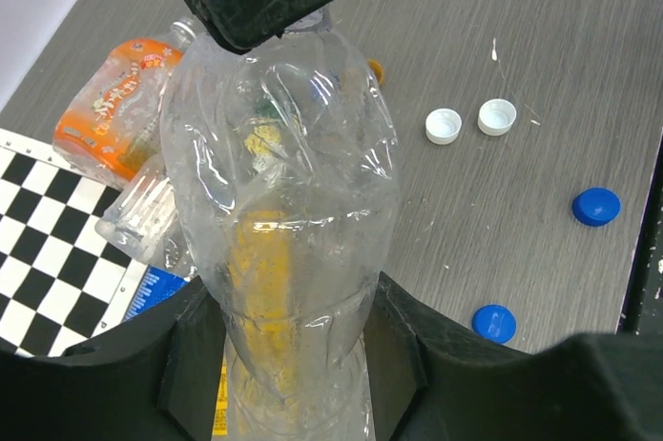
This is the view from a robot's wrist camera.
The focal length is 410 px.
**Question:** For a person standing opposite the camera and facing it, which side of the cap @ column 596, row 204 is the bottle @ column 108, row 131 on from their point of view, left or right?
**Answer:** right

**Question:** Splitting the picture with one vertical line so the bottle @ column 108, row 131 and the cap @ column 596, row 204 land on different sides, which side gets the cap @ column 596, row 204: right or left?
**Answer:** right

